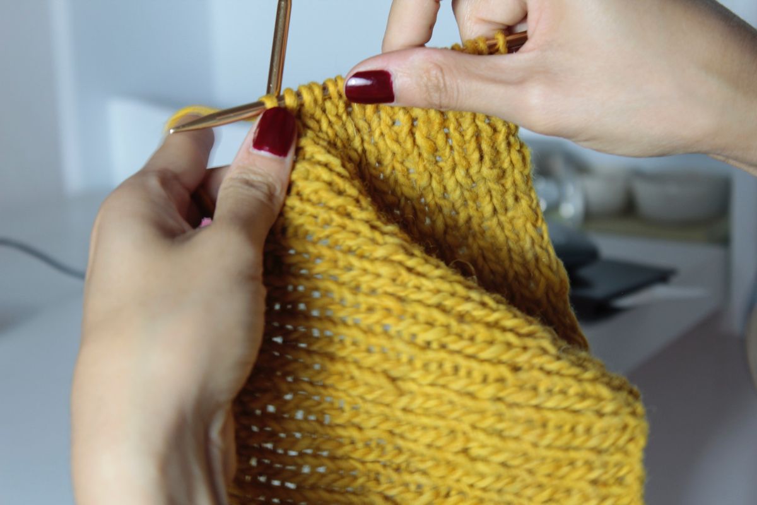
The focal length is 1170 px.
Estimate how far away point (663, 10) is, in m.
0.785
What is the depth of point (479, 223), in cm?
82.0
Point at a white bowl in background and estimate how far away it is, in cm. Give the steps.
Position in the image: (679, 196)
Edge pixels: (632, 194), (727, 197)
Size in the image = √((727 - 632)² + (197 - 194)²) = 95 px
True size ≈ 13.5 cm
Depth = focal length × true size / size in the image = 1170 × 13.5 / 95 = 166.3 cm
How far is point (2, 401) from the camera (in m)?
1.022
